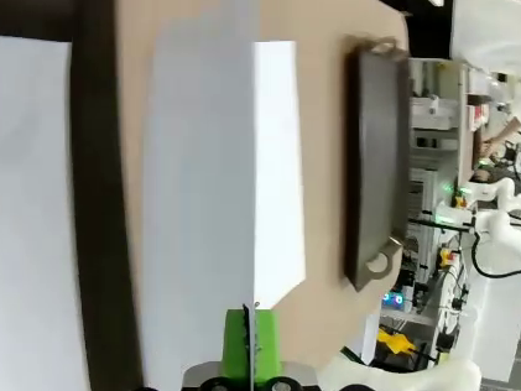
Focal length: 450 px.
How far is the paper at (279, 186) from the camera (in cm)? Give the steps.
Real span ≈ 30.1 cm
Endpoints: (279, 300), (280, 42)
Span in pixels = sqrt((280 - 279)^2 + (300 - 42)^2) = 258 px
Depth = focal length * real span / span in pixels = 450 * 30.1 / 258 = 52.5 cm
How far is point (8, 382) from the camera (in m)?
0.243
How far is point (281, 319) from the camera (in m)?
0.549
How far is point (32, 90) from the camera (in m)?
0.239
